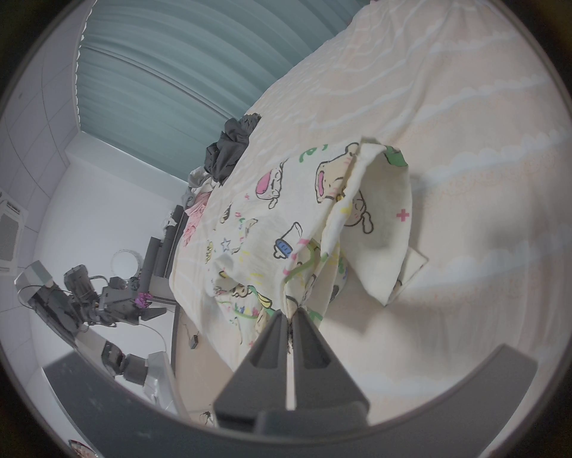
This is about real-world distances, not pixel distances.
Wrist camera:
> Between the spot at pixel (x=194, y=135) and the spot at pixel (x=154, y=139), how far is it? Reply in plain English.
Approximately 0.67 metres.
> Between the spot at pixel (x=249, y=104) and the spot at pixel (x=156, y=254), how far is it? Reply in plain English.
Approximately 2.39 metres.
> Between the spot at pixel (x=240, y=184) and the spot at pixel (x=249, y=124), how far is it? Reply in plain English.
Approximately 0.38 metres.
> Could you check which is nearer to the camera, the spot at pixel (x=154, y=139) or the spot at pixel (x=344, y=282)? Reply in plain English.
The spot at pixel (x=344, y=282) is closer to the camera.
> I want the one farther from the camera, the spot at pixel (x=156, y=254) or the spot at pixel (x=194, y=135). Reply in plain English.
Probably the spot at pixel (x=156, y=254).
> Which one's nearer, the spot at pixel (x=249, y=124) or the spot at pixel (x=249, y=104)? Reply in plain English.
The spot at pixel (x=249, y=124), I think.
